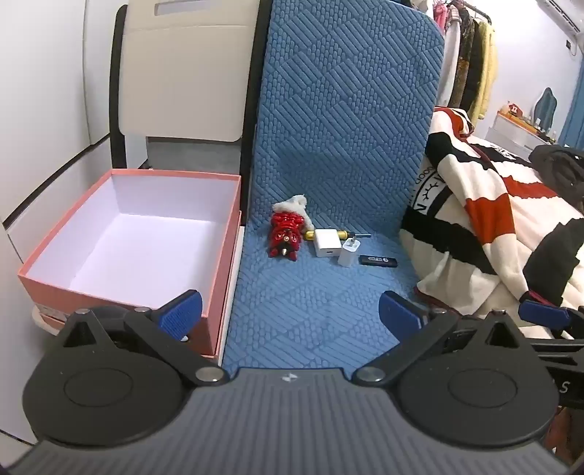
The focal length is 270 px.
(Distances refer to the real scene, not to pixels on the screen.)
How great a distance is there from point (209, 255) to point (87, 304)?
277 mm

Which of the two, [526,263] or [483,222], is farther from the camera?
[483,222]

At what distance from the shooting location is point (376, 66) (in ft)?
1.448

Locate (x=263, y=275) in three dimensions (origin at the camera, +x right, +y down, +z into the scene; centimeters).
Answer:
(-5.4, 8.0, 49.6)

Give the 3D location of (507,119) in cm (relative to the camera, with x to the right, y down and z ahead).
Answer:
(184.5, -96.7, 165.8)

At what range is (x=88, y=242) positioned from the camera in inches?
17.69

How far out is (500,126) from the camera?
1.784 meters

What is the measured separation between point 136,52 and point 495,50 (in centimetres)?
197.0

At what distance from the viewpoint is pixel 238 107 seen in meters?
0.483

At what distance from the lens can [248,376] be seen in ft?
0.197

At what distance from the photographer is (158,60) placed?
0.426 m

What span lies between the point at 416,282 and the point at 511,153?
85.0cm

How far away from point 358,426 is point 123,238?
60.1 centimetres

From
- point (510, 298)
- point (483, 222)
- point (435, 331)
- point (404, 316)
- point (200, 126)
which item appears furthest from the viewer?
point (200, 126)

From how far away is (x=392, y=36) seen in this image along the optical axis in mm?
406

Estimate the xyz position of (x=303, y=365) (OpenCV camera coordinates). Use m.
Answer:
(0.015, 0.192, 0.361)

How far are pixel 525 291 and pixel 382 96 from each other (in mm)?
429

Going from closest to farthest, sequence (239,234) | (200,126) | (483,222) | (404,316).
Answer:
(404,316) → (483,222) → (200,126) → (239,234)

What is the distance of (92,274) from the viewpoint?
419 millimetres

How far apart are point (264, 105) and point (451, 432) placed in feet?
1.702

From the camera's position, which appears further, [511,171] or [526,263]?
[511,171]

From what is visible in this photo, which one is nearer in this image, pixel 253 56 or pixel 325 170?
pixel 253 56

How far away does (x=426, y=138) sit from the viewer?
1.681 feet
